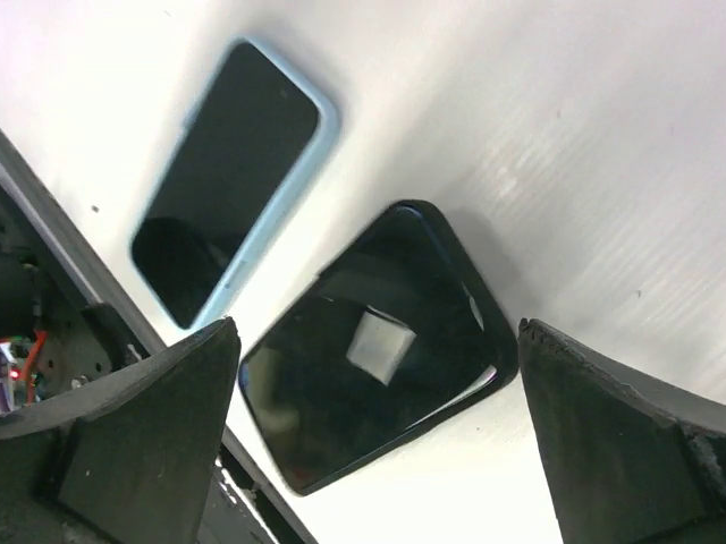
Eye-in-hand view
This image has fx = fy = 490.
- Looking at the picture, what's the actual width of the black phone (inches)?
- Somewhere near 3.2 inches.
- What's the depth to the black phone (inches)?
- I'd estimate 8.6 inches.
